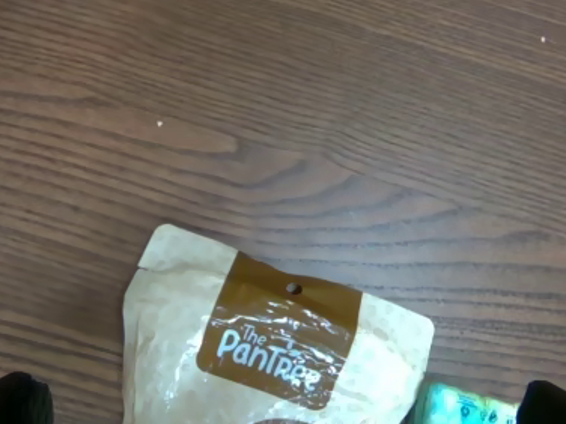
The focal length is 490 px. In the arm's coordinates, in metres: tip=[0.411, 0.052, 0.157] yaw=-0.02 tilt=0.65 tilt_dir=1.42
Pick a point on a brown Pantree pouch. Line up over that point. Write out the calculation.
Brown Pantree pouch: at (276, 358)
Spot straight below the gripper: (247, 354)
Gap right in the picture ≈ 0.013 m
Gap up in the picture ≈ -0.002 m
Picture right, in the arm's axes = (cos(yaw), sin(yaw)) = (cos(-0.02), sin(-0.02)) = (1.000, -0.020)
Picture up, in the arm's axes = (-sin(yaw), cos(yaw)) = (0.020, 1.000)
Move = gap right · picture right + gap up · picture up = 0.013 · (1.000, -0.020) + (-0.002) · (0.020, 1.000) = (0.013, -0.002) m
Goal = tip + move = (0.411, 0.052) + (0.013, -0.002) = (0.424, 0.050) m
Distance to move = √(0.013² + (-0.002)²) = 0.013 m
Lined up to begin with (within 0.02 m)? 0.013 < 0.02, so yes
